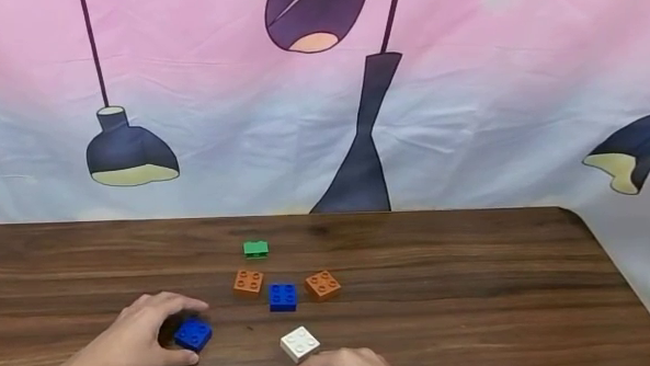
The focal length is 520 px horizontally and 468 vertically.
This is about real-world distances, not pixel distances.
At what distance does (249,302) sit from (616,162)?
484 millimetres

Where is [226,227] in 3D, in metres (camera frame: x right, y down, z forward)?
(-0.142, 0.070, 0.732)

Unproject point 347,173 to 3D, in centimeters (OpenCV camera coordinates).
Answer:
(2.7, -1.3, 69.4)

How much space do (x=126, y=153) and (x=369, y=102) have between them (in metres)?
0.295

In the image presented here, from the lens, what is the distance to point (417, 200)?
2.515 feet

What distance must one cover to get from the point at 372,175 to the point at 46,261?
45.8 cm

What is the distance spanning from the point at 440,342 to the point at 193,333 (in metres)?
0.285

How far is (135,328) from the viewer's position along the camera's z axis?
1.587 feet

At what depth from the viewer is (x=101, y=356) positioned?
1.484 ft

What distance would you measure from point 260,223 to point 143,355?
313mm

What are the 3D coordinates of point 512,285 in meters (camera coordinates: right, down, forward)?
(0.233, 0.145, 0.694)

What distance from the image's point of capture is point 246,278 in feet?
2.062

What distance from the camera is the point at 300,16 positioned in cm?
50.6

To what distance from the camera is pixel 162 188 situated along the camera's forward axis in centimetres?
65.7

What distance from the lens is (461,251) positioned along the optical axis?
73.0cm

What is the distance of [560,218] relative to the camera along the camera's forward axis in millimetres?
803

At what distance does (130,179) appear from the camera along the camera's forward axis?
0.636m

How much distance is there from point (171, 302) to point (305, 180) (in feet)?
0.845
